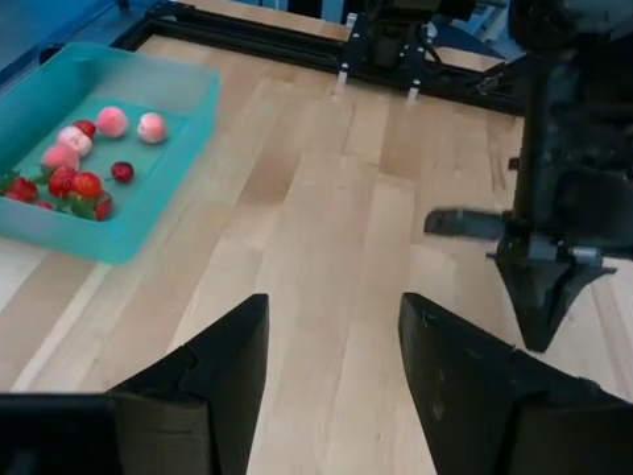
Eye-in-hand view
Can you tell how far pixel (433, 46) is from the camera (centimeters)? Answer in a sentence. The distance between the lens and pixel (433, 46) is 70.9 centimeters.
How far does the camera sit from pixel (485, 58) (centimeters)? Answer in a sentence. From where the picture was taken, pixel (485, 58) is about 71.8 centimeters away.
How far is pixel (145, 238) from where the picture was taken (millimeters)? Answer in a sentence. Relative to the camera, pixel (145, 238) sits at a depth of 402 millimeters.
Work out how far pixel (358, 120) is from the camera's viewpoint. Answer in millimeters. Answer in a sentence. From the lens, pixel (358, 120) is about 577 millimeters away.
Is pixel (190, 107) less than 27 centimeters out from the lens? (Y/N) N.
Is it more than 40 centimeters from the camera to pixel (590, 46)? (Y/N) N.
